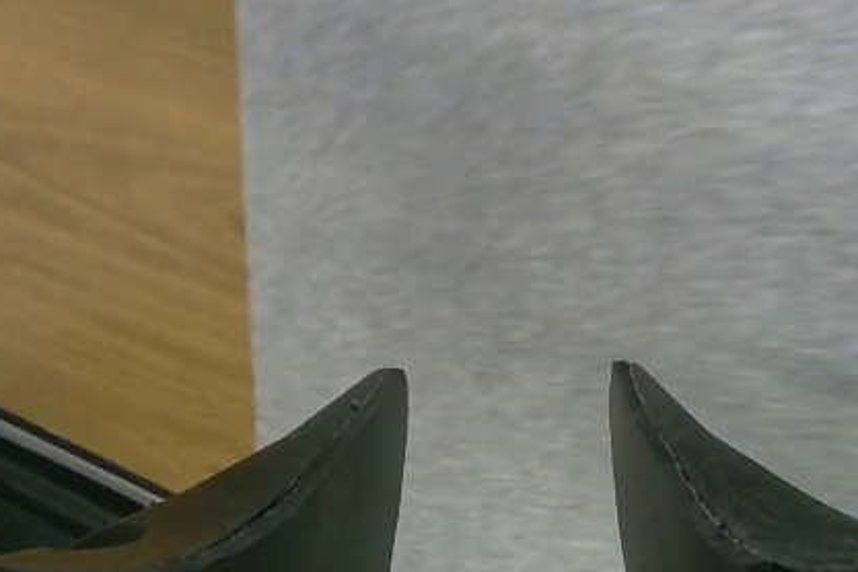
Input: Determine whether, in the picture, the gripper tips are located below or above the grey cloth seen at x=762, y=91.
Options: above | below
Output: below
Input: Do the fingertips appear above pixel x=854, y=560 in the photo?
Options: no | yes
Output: yes
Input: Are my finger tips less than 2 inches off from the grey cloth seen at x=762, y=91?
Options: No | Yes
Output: No
